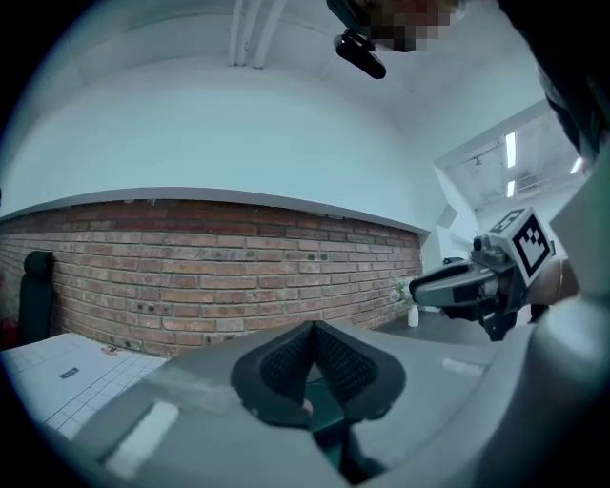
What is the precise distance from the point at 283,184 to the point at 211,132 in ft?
1.36

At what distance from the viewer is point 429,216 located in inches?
40.96

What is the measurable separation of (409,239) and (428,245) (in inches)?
8.22

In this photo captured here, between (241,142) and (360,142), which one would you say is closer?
(241,142)

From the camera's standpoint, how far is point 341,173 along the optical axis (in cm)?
68.4

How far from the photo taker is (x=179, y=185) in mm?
392

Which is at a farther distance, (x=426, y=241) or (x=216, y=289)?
(x=426, y=241)

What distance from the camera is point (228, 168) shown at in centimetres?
47.2

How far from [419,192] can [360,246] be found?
866 millimetres

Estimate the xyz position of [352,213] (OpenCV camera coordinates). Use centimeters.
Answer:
(23.6, -16.9, 72.3)

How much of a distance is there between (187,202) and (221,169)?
22.5cm

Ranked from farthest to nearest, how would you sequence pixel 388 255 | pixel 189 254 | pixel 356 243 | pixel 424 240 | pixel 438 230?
1. pixel 424 240
2. pixel 438 230
3. pixel 388 255
4. pixel 356 243
5. pixel 189 254

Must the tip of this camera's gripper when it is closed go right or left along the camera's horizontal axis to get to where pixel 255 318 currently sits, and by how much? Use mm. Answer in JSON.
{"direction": "left", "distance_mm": 218}

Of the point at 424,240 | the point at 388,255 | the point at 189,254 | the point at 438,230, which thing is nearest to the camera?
the point at 189,254

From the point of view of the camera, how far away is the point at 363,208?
27.64 inches

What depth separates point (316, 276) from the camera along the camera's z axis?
0.68 metres

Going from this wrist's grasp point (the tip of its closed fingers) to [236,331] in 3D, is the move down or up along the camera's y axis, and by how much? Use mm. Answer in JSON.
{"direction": "down", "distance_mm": 290}

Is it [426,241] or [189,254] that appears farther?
[426,241]

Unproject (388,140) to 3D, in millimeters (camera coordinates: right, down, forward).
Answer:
(727, -948, 1015)

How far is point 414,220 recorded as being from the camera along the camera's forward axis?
0.90m

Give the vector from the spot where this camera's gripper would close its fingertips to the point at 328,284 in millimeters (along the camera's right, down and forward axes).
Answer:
(97, 137, 583)

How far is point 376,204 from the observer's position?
2.454ft

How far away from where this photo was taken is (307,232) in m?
0.70

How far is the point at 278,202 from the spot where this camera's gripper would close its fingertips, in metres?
0.54

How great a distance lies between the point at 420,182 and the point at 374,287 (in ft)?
3.69

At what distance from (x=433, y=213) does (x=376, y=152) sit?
28.70 inches

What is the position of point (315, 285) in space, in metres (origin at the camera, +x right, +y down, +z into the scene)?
(0.042, 0.187, 0.668)
